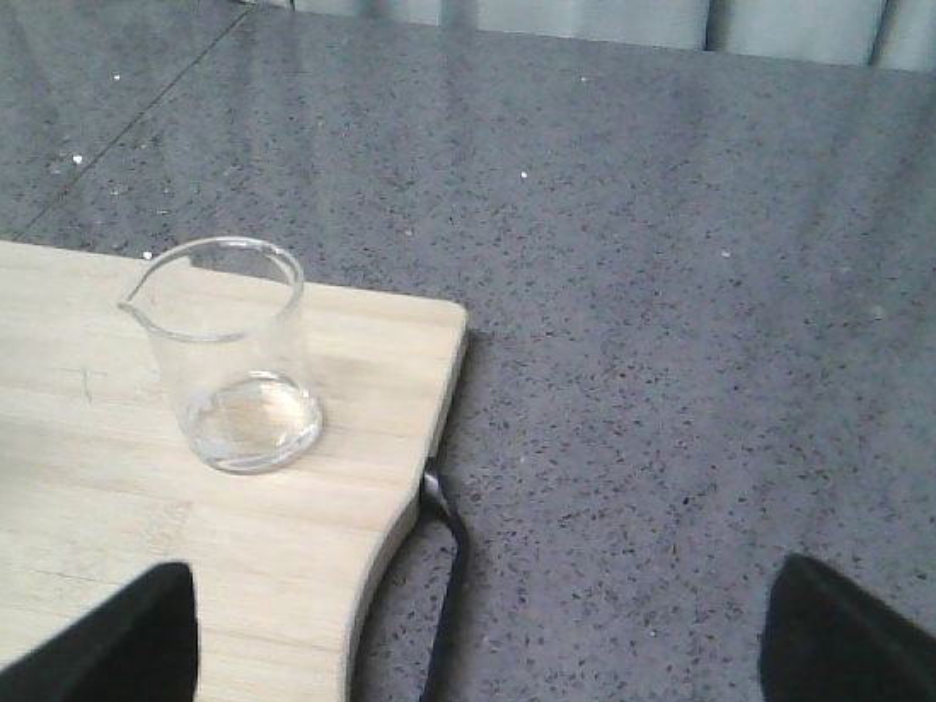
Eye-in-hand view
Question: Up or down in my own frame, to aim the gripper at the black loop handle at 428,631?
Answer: Down.

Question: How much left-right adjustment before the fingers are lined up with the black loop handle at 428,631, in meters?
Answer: 0.02 m left.

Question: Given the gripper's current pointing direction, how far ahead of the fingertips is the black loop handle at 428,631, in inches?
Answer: 4 in.

